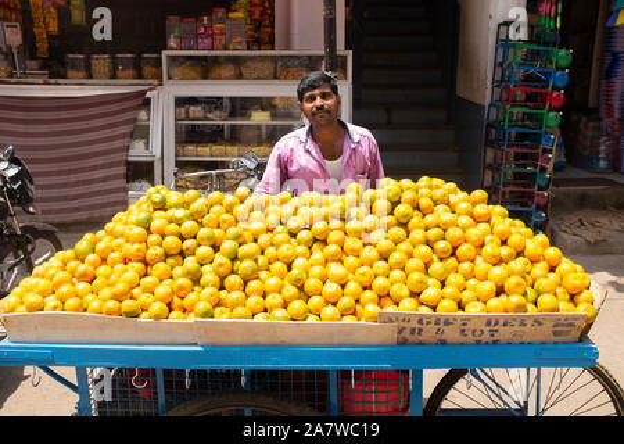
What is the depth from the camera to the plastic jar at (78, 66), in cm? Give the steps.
Edges: (77, 53), (77, 79)
Real span parallel to the image plane ≈ 32.2 cm
Span in pixels = 79 − 53 = 26 px
Focal length ≈ 610 px
Depth = focal length × real span ÷ span in pixels = 610 × 32.2 ÷ 26 = 755.5 cm
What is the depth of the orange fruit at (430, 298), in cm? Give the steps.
Edges: (419, 297), (442, 297)
Real span parallel to the image plane ≈ 8.9 cm
Span in pixels = 442 − 419 = 23 px
Depth = focal length × real span ÷ span in pixels = 610 × 8.9 ÷ 23 = 236.0 cm
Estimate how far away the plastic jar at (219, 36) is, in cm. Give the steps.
Edges: (219, 23), (219, 50)
Real span parallel to the image plane ≈ 32.5 cm
Span in pixels = 50 − 23 = 27 px
Depth = focal length × real span ÷ span in pixels = 610 × 32.5 ÷ 27 = 734.3 cm
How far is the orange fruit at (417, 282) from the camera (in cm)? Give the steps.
Edges: (417, 271), (417, 294)
Real span parallel to the image plane ≈ 8.9 cm
Span in pixels = 294 − 271 = 23 px
Depth = focal length × real span ÷ span in pixels = 610 × 8.9 ÷ 23 = 236.0 cm
